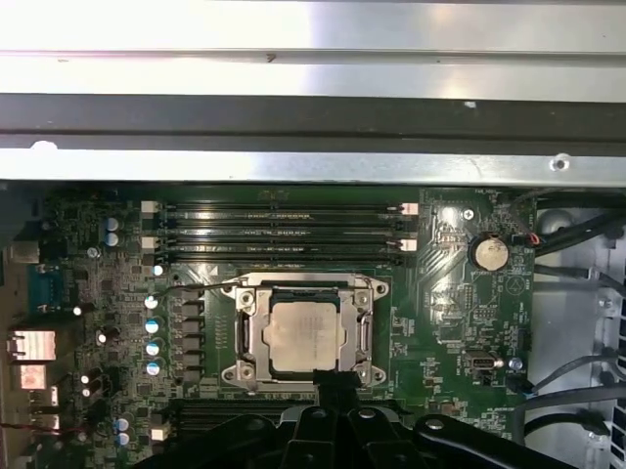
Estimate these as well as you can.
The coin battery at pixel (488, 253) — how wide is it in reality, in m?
0.024m
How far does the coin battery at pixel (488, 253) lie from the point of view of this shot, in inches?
9.3in
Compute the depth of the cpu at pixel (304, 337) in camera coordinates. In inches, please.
9.3in
